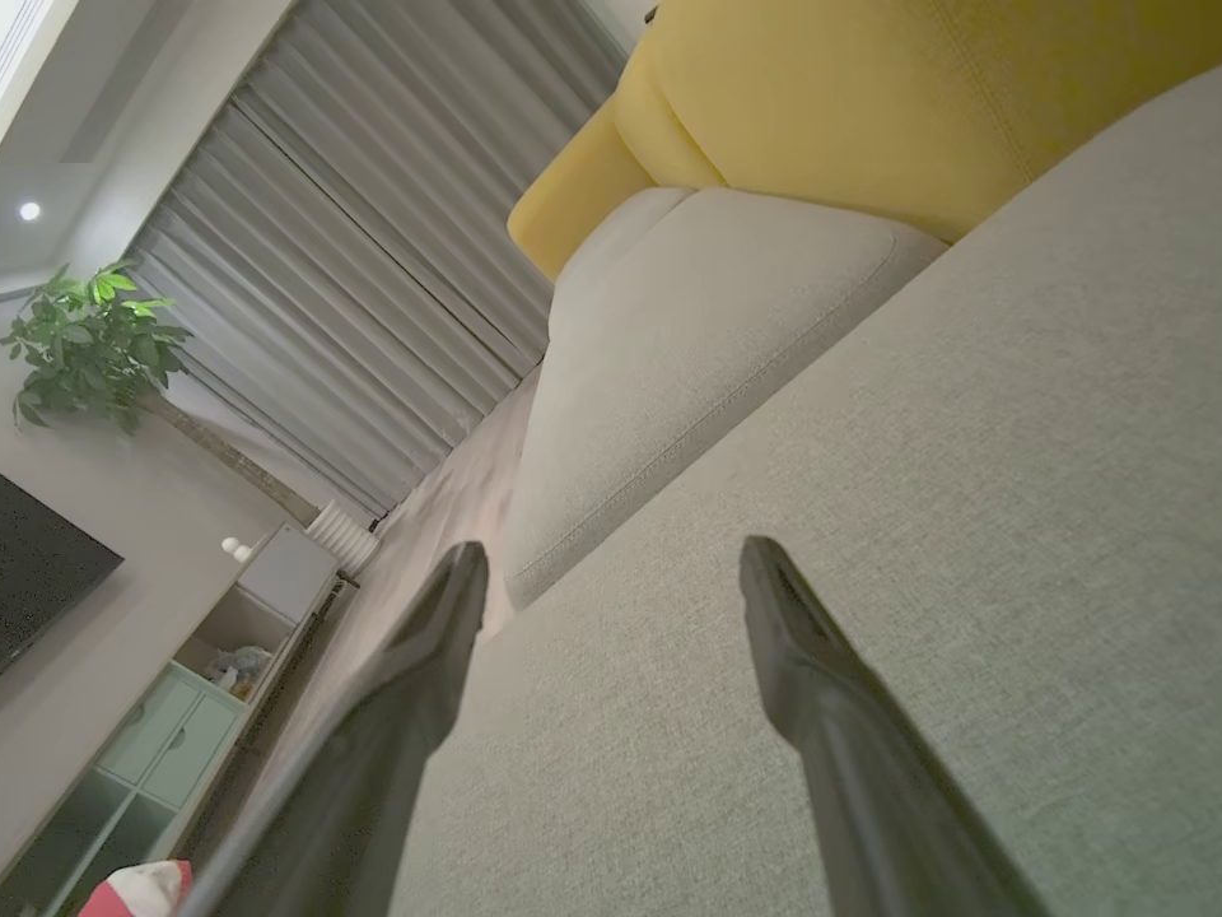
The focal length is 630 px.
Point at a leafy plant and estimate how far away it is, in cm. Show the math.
Location: (89, 344)
Endpoints: (32, 423), (142, 291)
Size in the image = √((142 - 32)² + (423 - 291)²) = 172 px
True size ≈ 78.3 cm
Distance from the camera = focal length · true size / size in the image = 630 · 78.3 / 172 = 286.8 cm
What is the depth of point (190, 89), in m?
2.97
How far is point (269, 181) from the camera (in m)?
3.21
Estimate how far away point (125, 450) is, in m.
2.98
